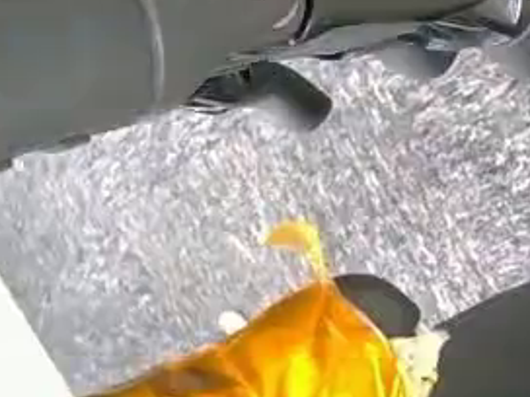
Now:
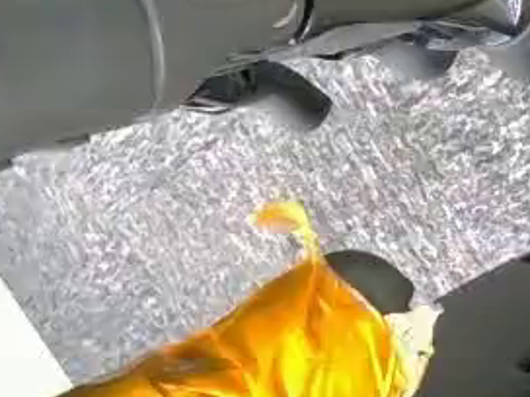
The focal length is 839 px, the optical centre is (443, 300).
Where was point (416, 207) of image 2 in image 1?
[417, 215]
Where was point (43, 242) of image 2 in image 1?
[40, 235]
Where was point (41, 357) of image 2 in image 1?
[35, 352]
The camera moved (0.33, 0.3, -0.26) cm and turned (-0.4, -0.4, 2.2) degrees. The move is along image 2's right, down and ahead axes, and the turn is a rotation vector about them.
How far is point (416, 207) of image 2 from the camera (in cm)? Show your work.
Same point in image 1: (417, 215)
Lens distortion: small
With the camera's turn undone = (417, 215) rotated by (0.4, 0.4, -2.2) degrees = (419, 210)
Parallax in x = 419 − 416 = 3 px, too small to triangulate
Estimated depth ≈ 69.5 cm
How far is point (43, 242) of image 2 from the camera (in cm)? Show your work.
Same point in image 1: (40, 235)
Lens distortion: small
With the camera's turn undone = (40, 235) rotated by (0.4, 0.4, -2.2) degrees = (45, 245)
Parallax in y = 245 − 242 = 3 px, too small to triangulate
Estimated depth ≈ 96.9 cm
